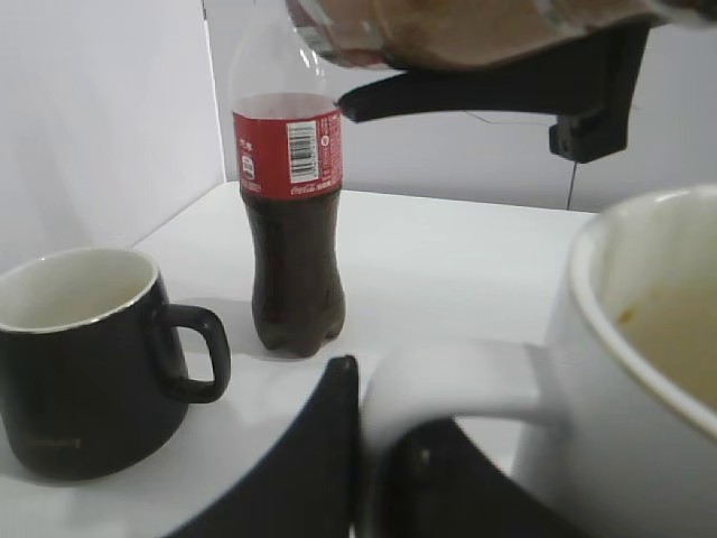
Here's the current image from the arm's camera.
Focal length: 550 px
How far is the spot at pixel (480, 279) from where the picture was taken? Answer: 446 mm
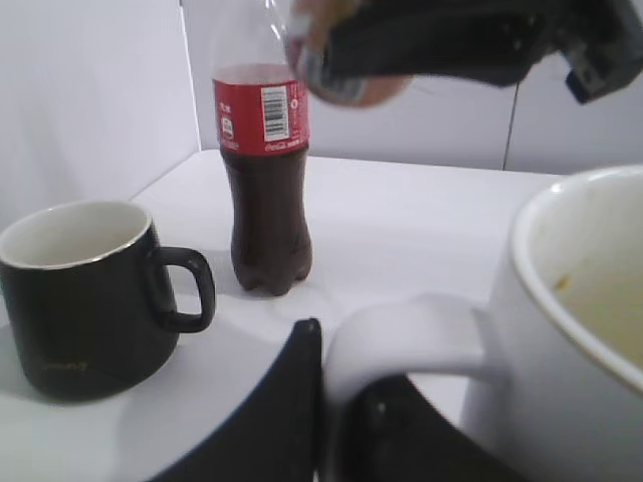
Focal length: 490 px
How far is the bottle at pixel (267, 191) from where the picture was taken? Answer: 329 mm
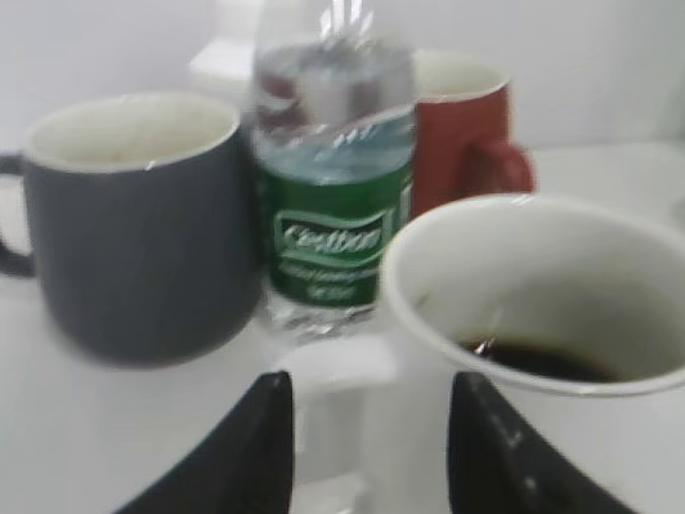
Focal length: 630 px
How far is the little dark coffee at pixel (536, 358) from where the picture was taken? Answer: 203 mm
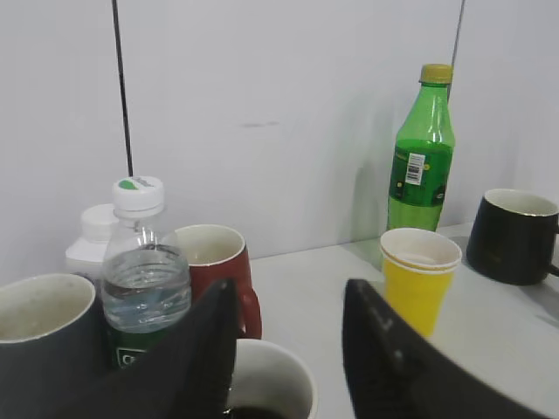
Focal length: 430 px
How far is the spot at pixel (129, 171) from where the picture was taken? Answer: 434 mm
